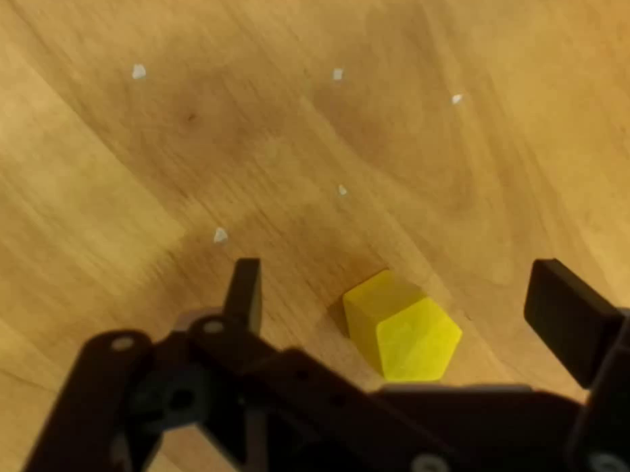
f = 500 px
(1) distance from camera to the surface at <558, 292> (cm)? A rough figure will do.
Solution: ~14 cm
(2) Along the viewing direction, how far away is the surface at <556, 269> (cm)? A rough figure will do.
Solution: ~15 cm
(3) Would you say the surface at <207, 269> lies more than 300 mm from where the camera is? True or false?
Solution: false
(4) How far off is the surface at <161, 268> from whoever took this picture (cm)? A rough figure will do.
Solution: ~21 cm
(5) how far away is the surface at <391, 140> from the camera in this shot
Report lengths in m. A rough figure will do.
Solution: ~0.23 m
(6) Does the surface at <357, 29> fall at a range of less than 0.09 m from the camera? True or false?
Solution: false
